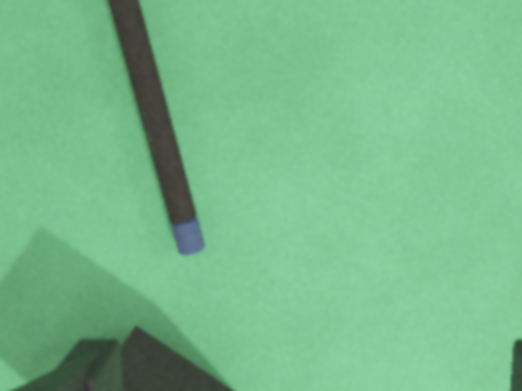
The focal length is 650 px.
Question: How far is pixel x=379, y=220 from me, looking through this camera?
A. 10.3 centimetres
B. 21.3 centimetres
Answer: B.

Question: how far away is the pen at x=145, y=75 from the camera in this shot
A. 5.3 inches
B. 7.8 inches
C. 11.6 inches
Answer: B.

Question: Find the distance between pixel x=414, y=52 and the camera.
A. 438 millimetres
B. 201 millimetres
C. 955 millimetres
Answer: B.

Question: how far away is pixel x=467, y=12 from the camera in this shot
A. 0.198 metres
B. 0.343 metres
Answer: A.

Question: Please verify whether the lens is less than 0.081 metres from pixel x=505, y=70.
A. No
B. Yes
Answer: A.

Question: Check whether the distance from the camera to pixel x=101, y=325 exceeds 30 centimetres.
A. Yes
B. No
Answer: B.

